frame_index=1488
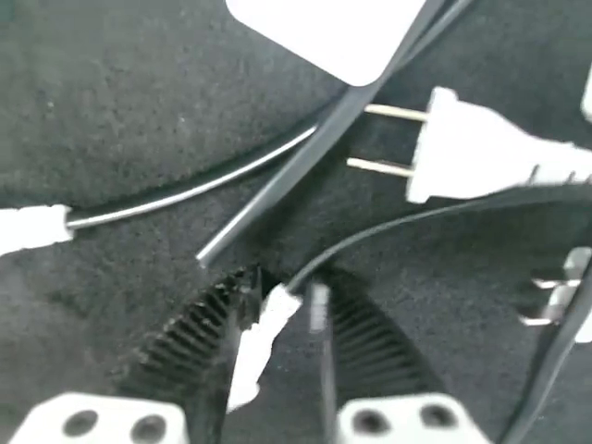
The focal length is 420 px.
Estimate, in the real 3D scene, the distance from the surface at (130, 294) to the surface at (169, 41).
Best guess: 2.7 inches.
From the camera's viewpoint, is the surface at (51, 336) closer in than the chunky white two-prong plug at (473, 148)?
No
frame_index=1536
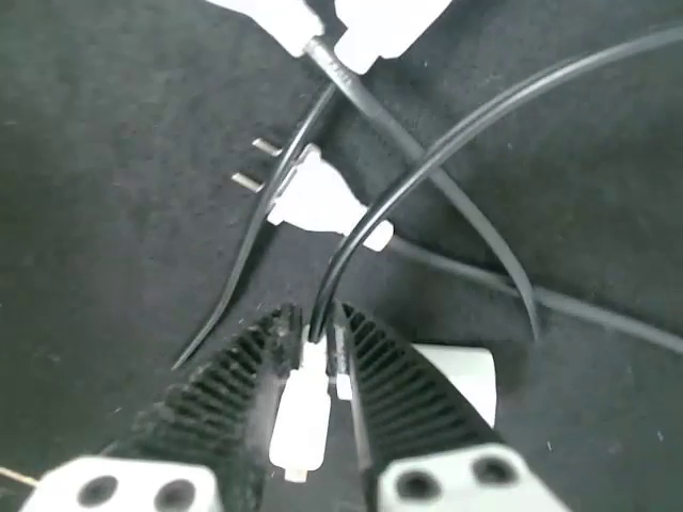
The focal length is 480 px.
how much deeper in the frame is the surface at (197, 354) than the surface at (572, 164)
1.6 inches behind.
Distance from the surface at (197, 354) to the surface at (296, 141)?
Around 3.8 inches.
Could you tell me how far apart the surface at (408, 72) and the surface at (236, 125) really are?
It comes to 2.0 inches.
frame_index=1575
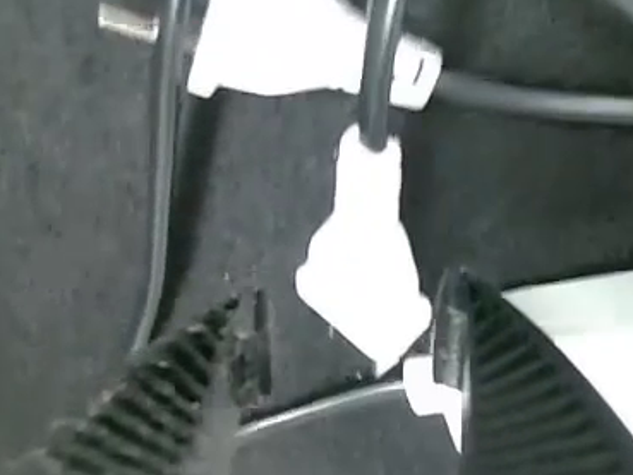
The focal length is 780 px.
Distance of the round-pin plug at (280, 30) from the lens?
Maybe 4.6 inches.
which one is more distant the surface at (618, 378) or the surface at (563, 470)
The surface at (618, 378) is further.
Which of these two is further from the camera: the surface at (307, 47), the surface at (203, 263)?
The surface at (203, 263) is the more distant one.
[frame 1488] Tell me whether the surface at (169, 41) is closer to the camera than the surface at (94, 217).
Yes
